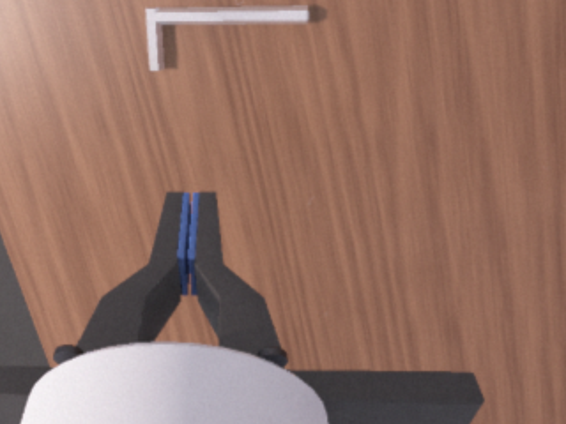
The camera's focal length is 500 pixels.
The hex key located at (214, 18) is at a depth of 23.6cm.
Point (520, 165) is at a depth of 26.3cm.
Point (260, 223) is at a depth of 29.3cm.
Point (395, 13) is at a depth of 23.6cm.
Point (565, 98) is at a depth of 24.7cm.
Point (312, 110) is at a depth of 26.0cm.
